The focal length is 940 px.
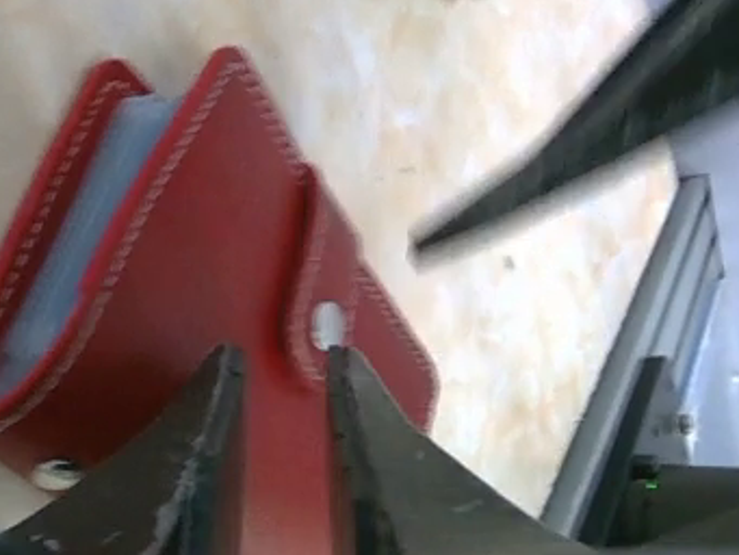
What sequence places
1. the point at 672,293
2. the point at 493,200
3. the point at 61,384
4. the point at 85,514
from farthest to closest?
the point at 672,293, the point at 493,200, the point at 61,384, the point at 85,514

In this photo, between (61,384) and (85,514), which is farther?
(61,384)

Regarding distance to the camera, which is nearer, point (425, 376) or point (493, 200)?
point (493, 200)

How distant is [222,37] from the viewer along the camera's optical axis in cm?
19.0

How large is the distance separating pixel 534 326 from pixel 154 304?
0.224 metres

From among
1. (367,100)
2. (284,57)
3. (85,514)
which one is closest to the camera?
(85,514)

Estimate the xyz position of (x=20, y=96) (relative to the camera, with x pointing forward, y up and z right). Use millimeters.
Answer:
(143, 29, -55)

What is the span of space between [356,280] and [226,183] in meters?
0.045

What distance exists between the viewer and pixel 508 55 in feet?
1.112

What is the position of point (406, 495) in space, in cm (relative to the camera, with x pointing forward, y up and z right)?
(8.8, -2.0, 0.3)

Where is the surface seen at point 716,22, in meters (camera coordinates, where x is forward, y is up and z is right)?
(0.125, 0.033, 0.045)

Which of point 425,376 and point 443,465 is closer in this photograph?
point 443,465

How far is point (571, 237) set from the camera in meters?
0.390

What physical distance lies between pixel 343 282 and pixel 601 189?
0.274 metres

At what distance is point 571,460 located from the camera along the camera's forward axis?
0.372 metres

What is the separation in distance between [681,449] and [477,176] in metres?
0.238

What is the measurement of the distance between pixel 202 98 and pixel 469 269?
0.155 metres

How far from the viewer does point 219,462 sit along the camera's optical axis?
0.097 metres

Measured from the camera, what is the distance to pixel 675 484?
0.389 meters

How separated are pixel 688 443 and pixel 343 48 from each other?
340 mm

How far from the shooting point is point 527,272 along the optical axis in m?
0.342

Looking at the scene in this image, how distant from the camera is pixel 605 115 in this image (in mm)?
137

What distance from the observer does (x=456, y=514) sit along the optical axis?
0.274 feet
